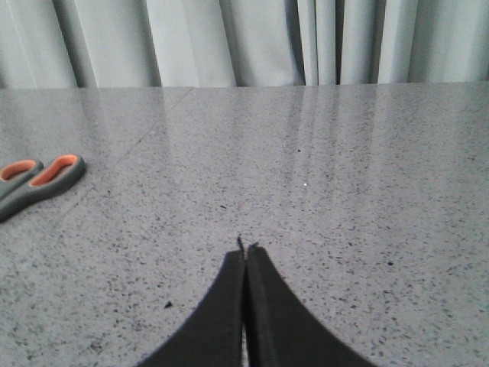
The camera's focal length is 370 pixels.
<question>How much further along its pointing direction must the tool tip go to reach the level of the scissors near (26, 183)?
A: 8 in
B: 36 in
C: 22 in
D: 13 in</question>
<answer>A</answer>
<question>what sideways move puts the gripper in line with the scissors near (26, 183)?
A: 7 in right
B: 7 in left</question>
<answer>B</answer>
